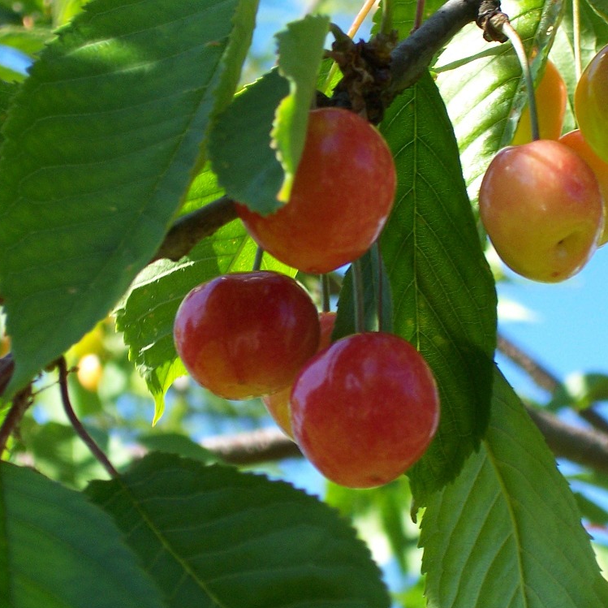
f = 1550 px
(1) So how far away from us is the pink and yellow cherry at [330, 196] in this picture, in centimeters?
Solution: 19.9cm.
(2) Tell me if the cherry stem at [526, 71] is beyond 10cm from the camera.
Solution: Yes.
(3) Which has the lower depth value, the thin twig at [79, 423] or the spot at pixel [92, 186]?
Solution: The spot at pixel [92, 186].
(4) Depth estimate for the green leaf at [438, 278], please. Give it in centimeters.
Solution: 24.2cm.
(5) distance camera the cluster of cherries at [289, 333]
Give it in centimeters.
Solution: 22.8cm.
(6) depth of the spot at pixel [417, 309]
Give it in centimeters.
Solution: 24.3cm.
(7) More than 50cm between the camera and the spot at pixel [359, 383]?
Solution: No.
